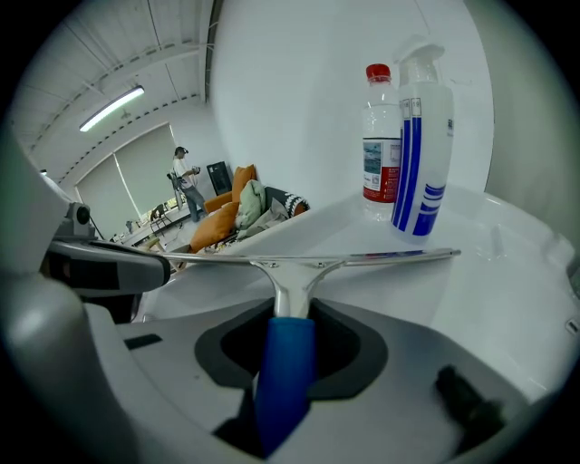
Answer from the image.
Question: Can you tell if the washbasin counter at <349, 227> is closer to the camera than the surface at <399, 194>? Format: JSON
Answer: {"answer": false}

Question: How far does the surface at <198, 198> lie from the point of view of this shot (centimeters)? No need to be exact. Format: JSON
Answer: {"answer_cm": 259}

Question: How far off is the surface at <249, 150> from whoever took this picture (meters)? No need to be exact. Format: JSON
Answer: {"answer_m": 1.18}

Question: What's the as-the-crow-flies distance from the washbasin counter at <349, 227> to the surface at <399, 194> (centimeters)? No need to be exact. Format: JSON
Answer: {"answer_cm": 9}

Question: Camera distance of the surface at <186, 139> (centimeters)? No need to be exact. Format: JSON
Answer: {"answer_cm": 242}

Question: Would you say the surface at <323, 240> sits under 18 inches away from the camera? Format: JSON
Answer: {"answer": true}

